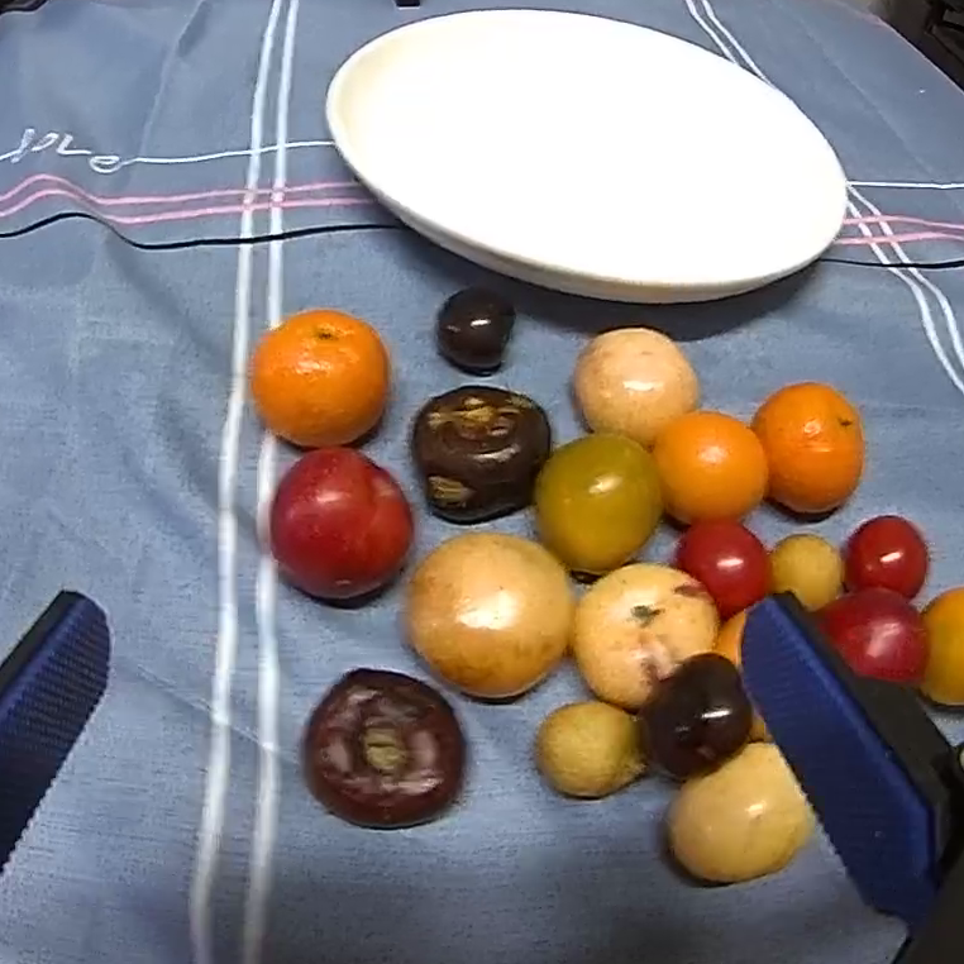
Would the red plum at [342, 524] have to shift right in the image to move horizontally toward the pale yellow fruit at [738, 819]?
yes
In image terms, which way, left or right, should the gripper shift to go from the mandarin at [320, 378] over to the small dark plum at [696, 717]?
right
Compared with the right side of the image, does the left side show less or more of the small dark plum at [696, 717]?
less
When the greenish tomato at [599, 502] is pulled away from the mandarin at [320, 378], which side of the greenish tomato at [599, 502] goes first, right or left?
right
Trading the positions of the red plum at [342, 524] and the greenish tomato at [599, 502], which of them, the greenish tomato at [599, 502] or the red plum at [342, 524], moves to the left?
the greenish tomato
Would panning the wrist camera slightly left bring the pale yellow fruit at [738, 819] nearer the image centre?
no
